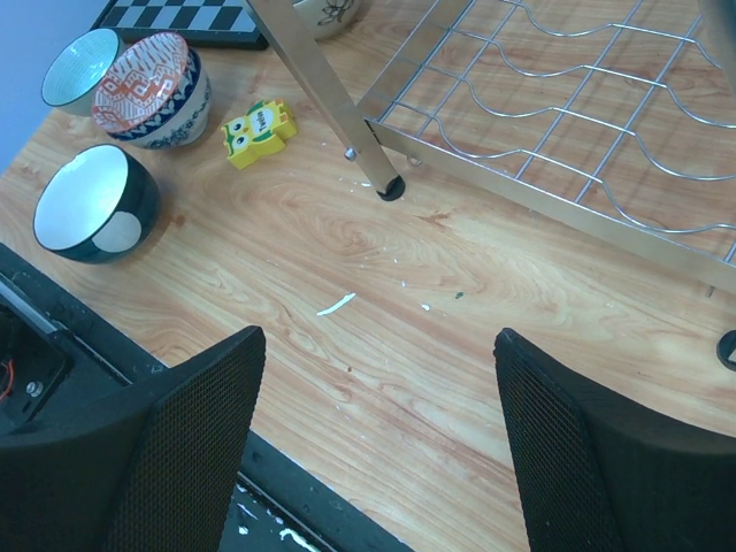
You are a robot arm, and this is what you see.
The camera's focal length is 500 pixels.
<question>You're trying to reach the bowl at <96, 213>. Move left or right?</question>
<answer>Left.</answer>
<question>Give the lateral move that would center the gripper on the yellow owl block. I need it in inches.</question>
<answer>5.0 inches left.</answer>
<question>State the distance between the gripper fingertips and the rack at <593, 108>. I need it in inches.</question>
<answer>About 11.8 inches.</answer>
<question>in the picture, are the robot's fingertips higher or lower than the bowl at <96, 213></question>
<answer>Lower.</answer>
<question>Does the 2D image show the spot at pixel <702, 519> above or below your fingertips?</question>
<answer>Below.</answer>
